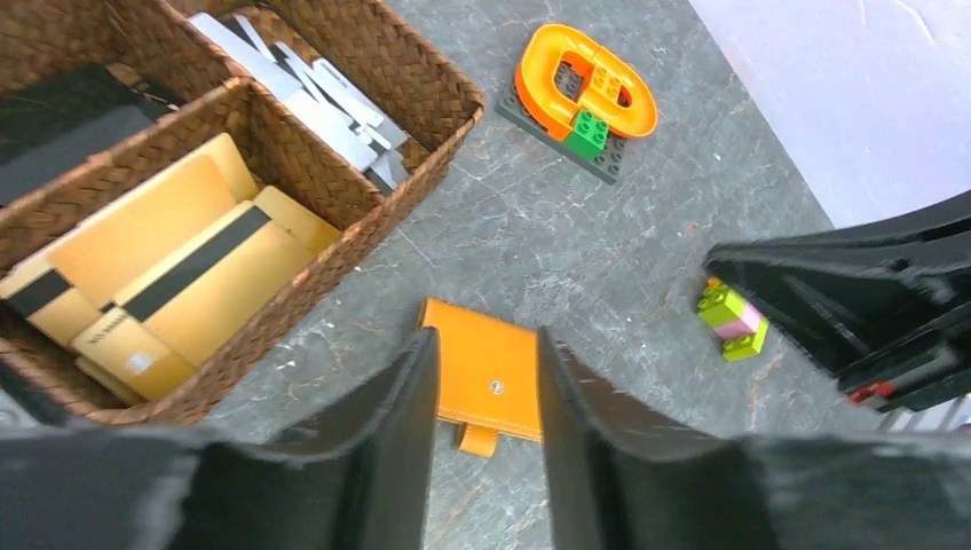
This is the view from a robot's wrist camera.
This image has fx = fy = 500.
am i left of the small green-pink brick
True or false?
True.
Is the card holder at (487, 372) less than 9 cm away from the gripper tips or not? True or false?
False.
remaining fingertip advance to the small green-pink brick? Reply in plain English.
About 16.0 cm.
